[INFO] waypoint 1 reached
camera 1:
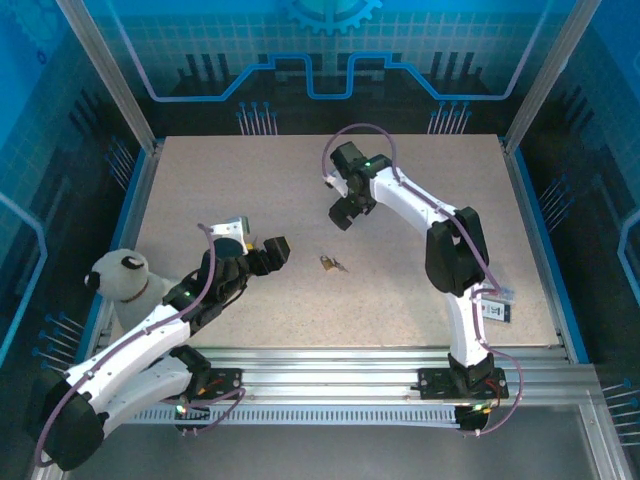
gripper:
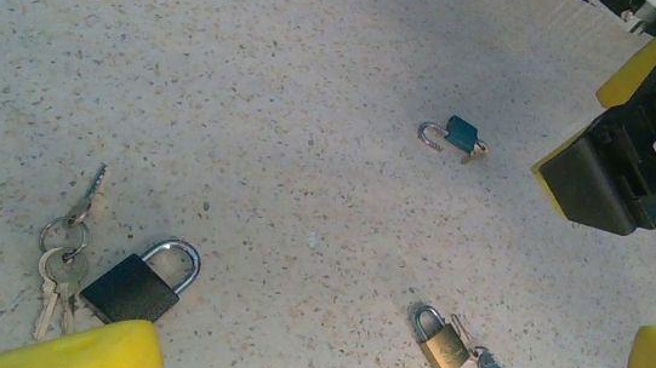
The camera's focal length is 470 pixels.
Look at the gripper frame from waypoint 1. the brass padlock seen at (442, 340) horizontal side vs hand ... right
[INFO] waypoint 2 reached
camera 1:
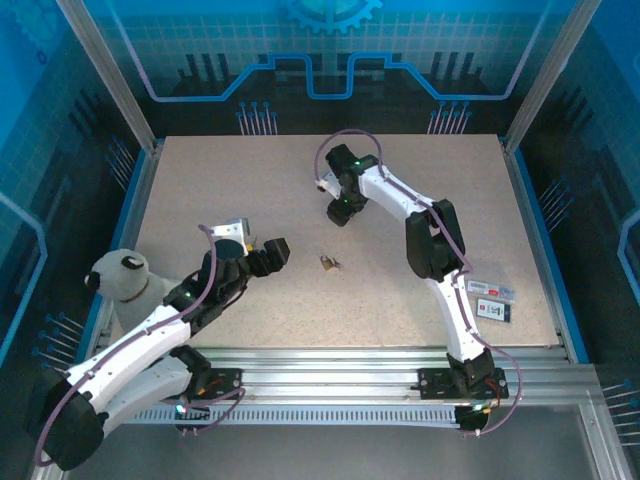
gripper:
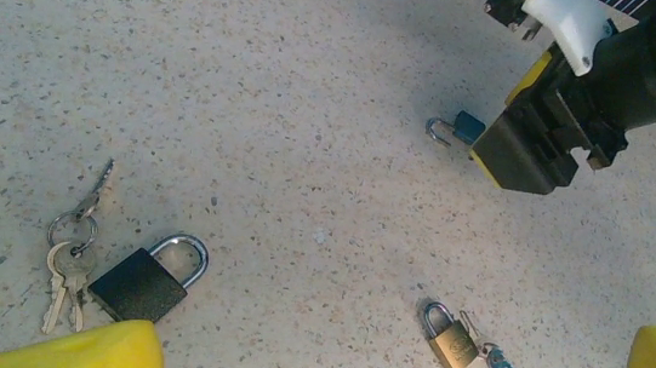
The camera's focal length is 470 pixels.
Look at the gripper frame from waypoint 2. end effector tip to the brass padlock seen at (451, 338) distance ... 8.1 inches
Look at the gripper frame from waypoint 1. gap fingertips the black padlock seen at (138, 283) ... 6.7 inches
